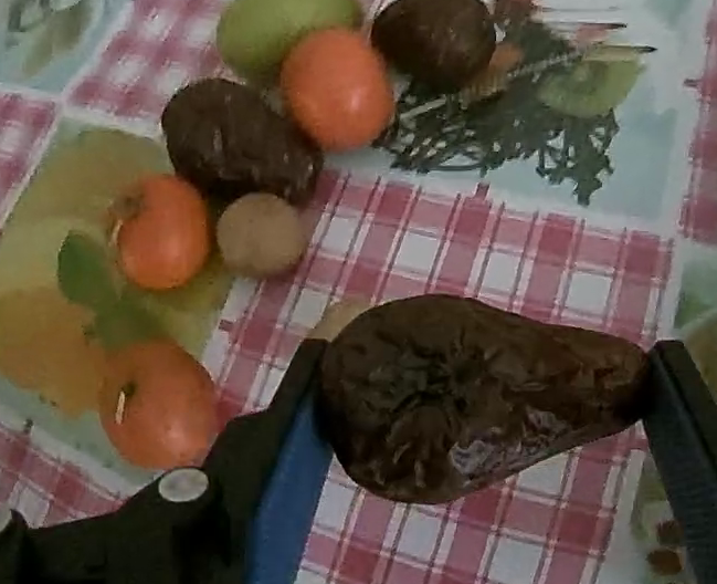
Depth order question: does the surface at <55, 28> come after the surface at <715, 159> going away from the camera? Yes
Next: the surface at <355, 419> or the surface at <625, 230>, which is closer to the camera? The surface at <355, 419>
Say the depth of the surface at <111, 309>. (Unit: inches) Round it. 9 inches
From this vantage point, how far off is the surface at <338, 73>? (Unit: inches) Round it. 8 inches
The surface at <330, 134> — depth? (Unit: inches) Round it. 8 inches
